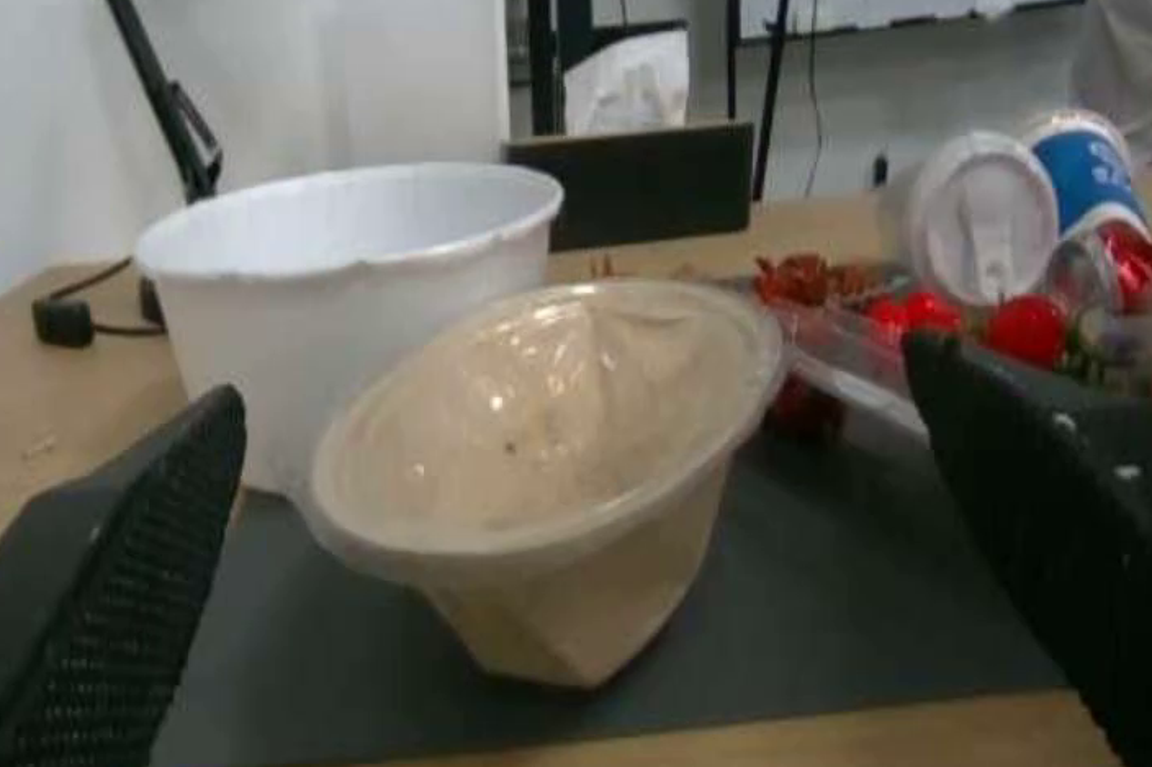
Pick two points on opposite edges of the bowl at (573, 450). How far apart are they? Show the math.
Real size: about 12.4 cm
Edge pixels: (433, 343), (704, 551)
Size in the image = sqrt((704 - 433)^2 + (551 - 343)^2) = 342 px
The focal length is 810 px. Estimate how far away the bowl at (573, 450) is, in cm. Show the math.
Depth = focal length * real size / size in the image = 810 * 12.4 / 342 = 29.4 cm
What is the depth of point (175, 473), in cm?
9.7
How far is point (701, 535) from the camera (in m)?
0.257
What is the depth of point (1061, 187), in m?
0.495
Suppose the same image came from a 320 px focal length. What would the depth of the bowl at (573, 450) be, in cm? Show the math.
Depth = focal length * real size / size in the image = 320 * 12.4 / 342 = 11.6 cm
